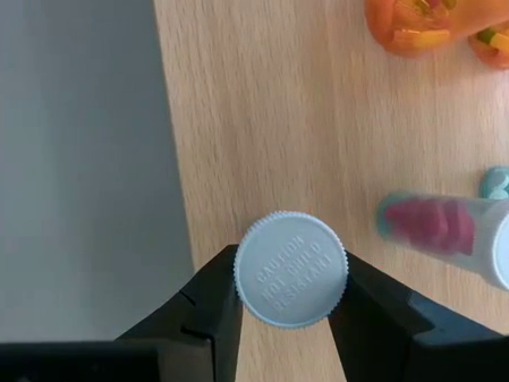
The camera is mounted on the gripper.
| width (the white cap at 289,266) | 2.6 centimetres |
